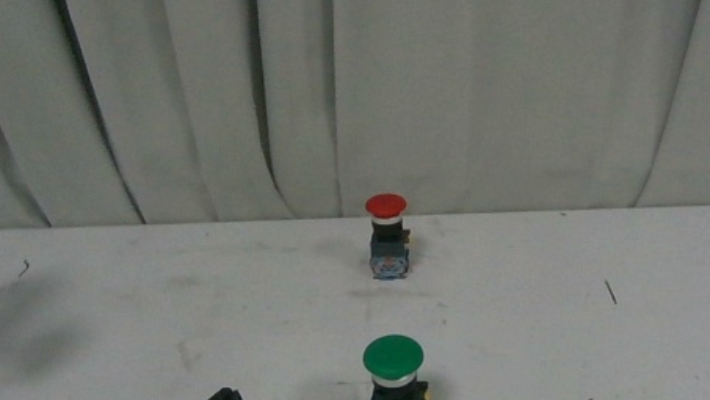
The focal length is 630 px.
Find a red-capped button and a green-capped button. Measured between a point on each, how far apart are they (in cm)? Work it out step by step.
Red-capped button: pixel (384, 204), depth ≈ 58.0 cm
Green-capped button: pixel (392, 356), depth ≈ 39.2 cm
Difference across the image ≈ 11.0 cm
Depth difference = 58.0 - 39.2 = 18.8 cm
Total distance = √(difference across the image² + depth difference²) = √(11.0² + 18.8²) = 21.8 cm
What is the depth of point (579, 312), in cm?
55.0
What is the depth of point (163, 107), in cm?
62.4
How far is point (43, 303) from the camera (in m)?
0.59
